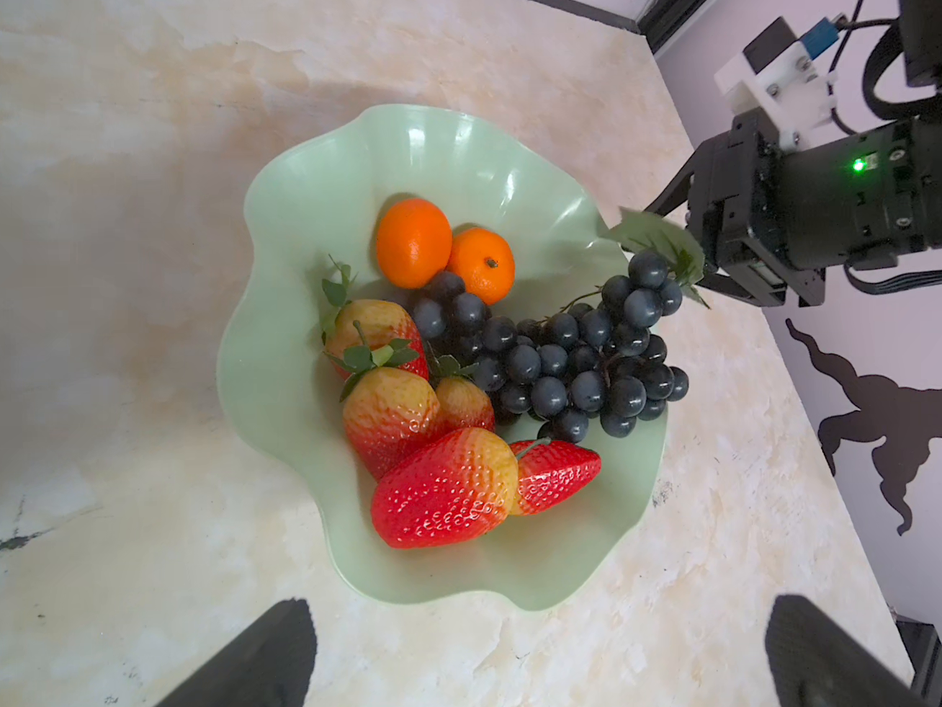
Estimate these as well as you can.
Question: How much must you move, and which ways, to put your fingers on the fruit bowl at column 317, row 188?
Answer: left: 9.0 cm, then up: 5.4 cm, then forward: 15.1 cm

